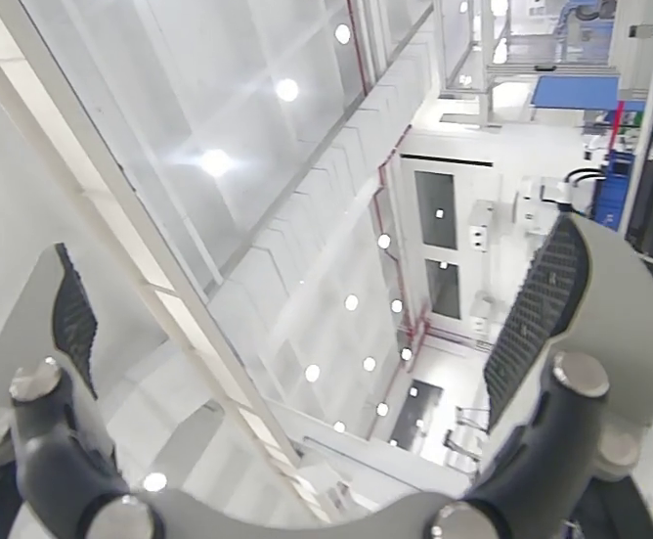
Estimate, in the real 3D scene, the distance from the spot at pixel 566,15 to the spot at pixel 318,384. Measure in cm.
493.3 cm
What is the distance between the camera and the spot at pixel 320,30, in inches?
210.3 in
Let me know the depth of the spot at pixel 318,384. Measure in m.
6.416 m
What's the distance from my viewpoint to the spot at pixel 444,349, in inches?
310.7 in
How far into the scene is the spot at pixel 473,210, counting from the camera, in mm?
6951 mm
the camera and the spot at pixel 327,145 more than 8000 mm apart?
no
